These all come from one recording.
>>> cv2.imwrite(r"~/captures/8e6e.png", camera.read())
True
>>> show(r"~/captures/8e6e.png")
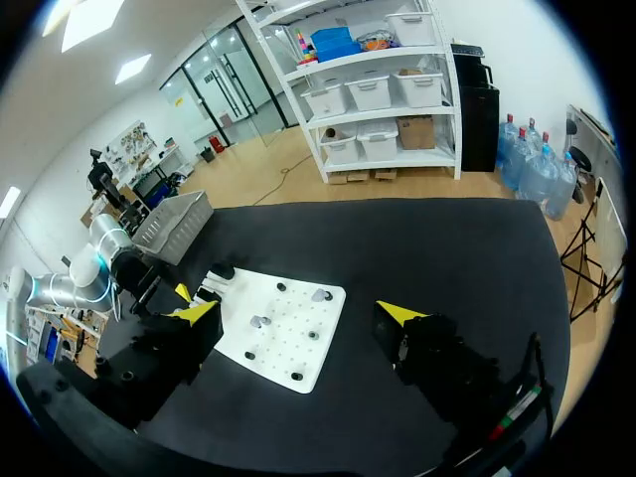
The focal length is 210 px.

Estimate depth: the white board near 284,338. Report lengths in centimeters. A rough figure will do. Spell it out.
twenty-seven centimetres
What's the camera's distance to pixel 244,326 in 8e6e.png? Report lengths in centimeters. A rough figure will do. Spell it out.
thirty centimetres
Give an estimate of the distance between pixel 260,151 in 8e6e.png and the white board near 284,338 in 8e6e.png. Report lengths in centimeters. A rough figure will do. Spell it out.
three hundred ten centimetres
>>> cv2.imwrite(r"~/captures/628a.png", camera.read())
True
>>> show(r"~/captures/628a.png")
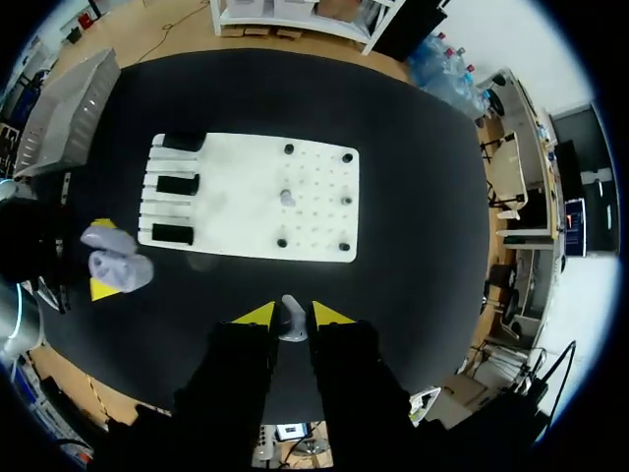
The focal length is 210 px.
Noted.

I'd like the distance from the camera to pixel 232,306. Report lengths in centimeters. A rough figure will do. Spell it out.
twenty-five centimetres
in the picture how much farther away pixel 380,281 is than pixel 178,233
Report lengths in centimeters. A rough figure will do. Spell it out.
seven centimetres
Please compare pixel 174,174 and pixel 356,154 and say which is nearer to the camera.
pixel 174,174
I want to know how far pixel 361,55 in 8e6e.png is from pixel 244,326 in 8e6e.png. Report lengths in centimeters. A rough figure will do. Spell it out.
one hundred forty-four centimetres
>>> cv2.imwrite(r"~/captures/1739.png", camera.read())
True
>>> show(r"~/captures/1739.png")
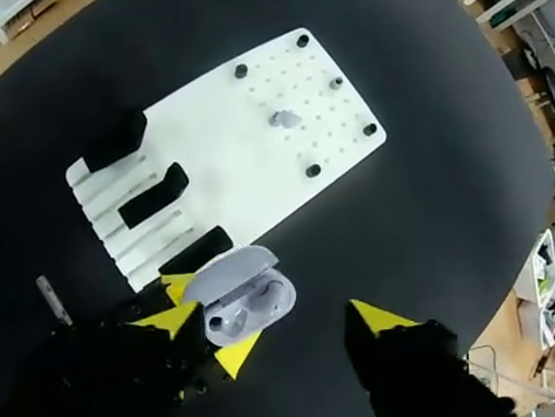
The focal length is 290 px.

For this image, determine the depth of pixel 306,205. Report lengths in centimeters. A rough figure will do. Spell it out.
twenty-seven centimetres
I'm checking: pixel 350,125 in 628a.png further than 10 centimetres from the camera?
yes
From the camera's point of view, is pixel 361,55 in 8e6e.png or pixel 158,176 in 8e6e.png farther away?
pixel 158,176 in 8e6e.png
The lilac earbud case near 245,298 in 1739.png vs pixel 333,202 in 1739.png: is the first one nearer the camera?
yes
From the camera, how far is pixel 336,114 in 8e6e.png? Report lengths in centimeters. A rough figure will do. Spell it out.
one hundred thirty-two centimetres
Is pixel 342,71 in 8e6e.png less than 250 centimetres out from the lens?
yes
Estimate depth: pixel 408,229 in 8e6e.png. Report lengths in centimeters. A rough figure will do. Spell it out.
thirty-two centimetres
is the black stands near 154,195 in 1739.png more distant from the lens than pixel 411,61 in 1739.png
no
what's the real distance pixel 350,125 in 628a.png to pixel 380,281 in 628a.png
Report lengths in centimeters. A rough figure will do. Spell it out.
twenty-four centimetres
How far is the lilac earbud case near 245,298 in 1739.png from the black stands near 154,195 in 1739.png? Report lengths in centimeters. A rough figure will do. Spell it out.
thirteen centimetres
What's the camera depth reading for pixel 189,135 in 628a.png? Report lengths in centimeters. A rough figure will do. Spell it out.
twenty-one centimetres
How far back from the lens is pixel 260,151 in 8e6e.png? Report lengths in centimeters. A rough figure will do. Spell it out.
two hundred ninety-eight centimetres
